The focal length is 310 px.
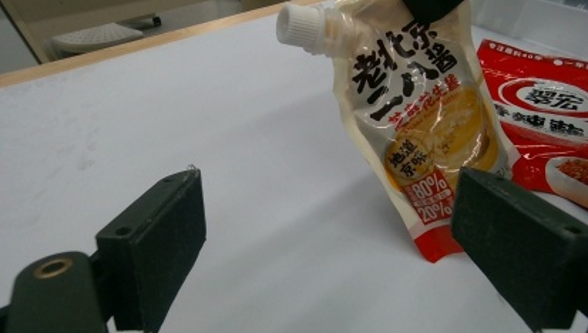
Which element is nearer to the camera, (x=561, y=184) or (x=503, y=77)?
(x=561, y=184)

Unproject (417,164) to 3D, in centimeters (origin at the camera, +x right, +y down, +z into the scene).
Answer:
(6.7, -0.1, 16.5)

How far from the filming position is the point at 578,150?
208 mm

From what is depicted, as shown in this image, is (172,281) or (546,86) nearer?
(172,281)

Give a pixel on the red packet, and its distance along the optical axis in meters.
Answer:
[550,117], 0.269 meters

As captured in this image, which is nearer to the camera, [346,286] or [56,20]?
[346,286]

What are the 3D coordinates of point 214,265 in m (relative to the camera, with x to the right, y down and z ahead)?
(-0.048, 0.059, 0.186)

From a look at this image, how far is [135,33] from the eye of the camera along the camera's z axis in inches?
65.18

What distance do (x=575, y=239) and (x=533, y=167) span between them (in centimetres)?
19.1

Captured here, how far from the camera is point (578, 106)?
0.280 metres

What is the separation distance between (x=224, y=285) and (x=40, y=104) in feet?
0.925

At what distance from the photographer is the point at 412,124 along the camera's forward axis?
16.2 centimetres

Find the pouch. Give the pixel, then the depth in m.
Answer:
(413, 130), 0.163 m

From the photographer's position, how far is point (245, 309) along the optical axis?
167 millimetres

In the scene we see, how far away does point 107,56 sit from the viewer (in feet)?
1.381

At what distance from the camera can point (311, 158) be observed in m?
0.248

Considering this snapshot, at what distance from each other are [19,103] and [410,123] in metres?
0.372

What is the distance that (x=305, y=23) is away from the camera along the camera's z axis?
13.1cm

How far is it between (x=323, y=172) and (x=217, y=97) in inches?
5.73
